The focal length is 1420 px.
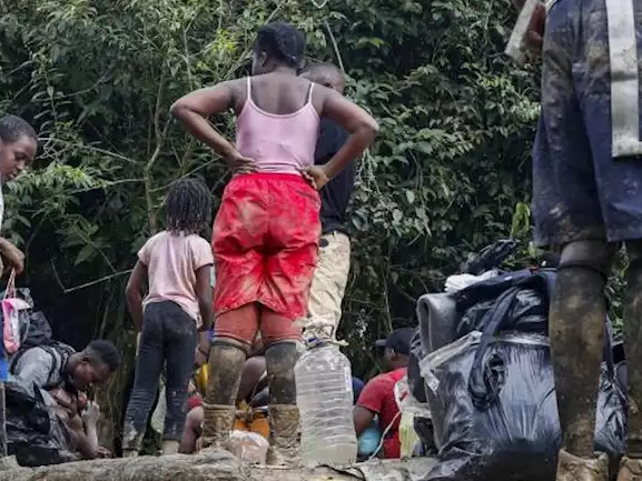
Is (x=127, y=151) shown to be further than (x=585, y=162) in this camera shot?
Yes

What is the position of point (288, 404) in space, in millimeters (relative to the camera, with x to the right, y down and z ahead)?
(-129, 665, 5750)

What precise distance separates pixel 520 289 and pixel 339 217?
8.08ft

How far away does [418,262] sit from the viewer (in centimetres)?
1227

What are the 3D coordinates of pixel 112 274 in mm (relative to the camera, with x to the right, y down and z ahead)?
(-1679, 278, 11583)

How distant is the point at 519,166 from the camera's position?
12.6m

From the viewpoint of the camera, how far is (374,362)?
1256 cm

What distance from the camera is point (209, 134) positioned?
18.9 ft

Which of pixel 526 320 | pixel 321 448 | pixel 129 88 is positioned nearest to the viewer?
pixel 526 320

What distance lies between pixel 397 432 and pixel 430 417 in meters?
2.56

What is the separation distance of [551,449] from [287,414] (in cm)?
168

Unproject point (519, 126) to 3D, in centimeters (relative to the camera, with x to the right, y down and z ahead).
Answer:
(173, -100, 1230)

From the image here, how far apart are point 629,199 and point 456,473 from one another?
133 cm

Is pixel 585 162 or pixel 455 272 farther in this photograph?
pixel 455 272

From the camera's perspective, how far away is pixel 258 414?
318 inches

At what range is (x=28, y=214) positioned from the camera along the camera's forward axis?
11.6m

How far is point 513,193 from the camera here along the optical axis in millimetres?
12441

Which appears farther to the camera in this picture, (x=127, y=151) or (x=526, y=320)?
(x=127, y=151)

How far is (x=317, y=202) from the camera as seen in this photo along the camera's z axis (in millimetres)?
5915

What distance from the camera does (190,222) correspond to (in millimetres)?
7429

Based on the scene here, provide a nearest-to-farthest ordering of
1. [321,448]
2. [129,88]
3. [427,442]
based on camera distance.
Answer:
[427,442], [321,448], [129,88]

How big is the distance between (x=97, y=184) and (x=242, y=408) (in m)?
3.26

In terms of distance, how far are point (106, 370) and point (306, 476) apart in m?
4.22
